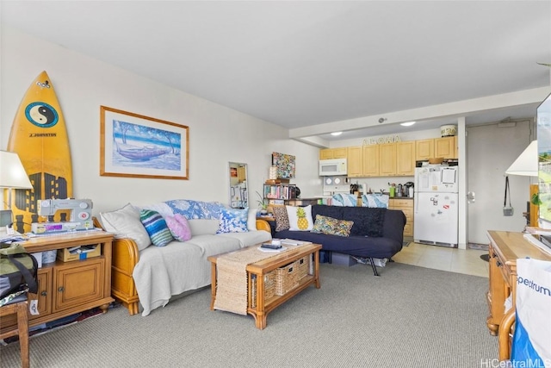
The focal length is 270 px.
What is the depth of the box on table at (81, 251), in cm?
222.7
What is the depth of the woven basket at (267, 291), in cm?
223.8
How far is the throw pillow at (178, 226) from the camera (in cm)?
290.6
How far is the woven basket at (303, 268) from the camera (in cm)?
274.2
